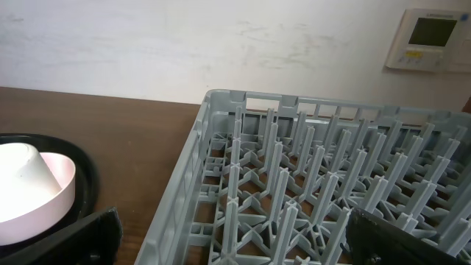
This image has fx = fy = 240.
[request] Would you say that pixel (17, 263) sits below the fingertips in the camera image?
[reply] Yes.
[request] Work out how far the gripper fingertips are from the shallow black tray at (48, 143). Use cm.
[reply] About 43.2 cm.
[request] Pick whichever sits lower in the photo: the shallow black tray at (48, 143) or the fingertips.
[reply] The fingertips.
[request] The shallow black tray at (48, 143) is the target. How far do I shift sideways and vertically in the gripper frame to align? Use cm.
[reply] Left: 31.2 cm / down: 11.2 cm.
